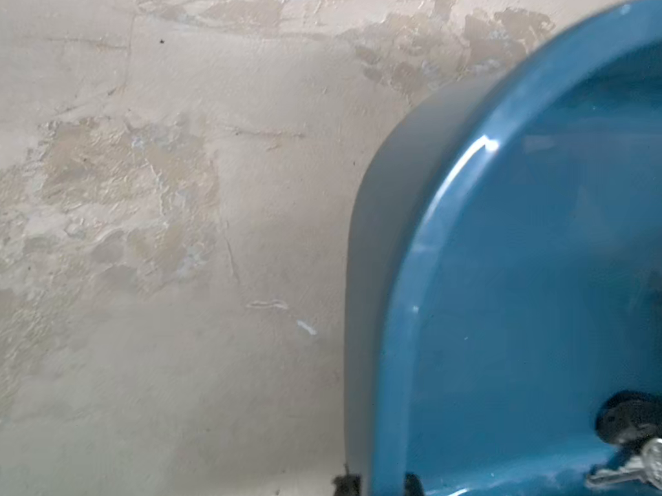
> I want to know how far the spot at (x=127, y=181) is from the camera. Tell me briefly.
20.3 centimetres from the camera.
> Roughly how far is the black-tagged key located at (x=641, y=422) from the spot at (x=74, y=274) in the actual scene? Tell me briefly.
~24.2 centimetres
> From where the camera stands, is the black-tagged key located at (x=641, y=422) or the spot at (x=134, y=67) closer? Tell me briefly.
The black-tagged key located at (x=641, y=422) is closer to the camera.
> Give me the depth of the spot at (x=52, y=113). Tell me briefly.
It's about 21.3 centimetres away.
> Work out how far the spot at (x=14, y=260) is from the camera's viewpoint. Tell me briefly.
Roughly 19.1 centimetres from the viewpoint.
